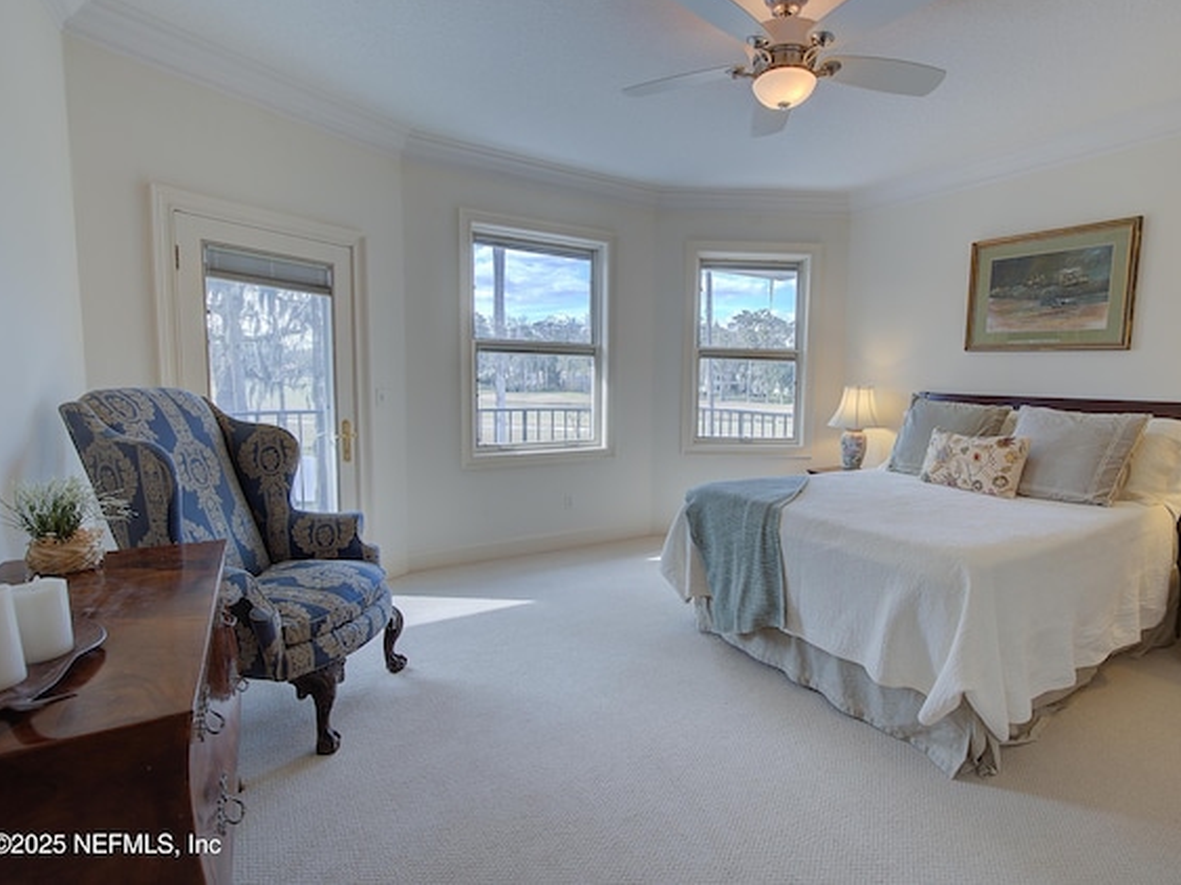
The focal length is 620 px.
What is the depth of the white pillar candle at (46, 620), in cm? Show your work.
Edges: (37, 577), (51, 659)
Physical size ≈ 13.4 cm
Size in the image = √((51 − 37)² + (659 − 577)²) = 83 px
Distance = focal length × physical size / size in the image = 620 × 13.4 / 83 = 100.1 cm
